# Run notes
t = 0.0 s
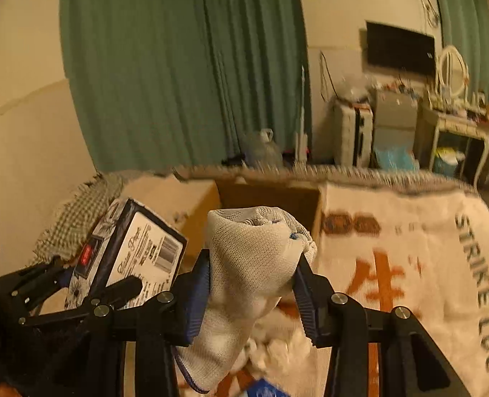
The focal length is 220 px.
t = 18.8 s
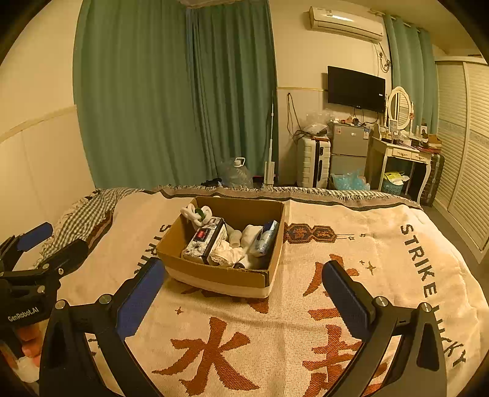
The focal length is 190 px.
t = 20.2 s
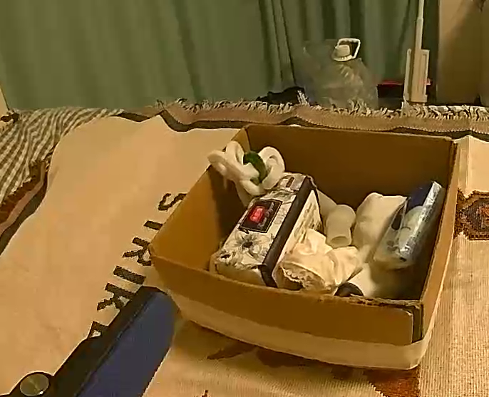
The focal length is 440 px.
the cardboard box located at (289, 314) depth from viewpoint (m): 0.30
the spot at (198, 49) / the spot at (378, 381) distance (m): 1.59
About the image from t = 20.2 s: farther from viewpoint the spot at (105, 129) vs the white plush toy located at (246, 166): spot at (105, 129)
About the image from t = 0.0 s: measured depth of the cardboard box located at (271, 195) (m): 0.43
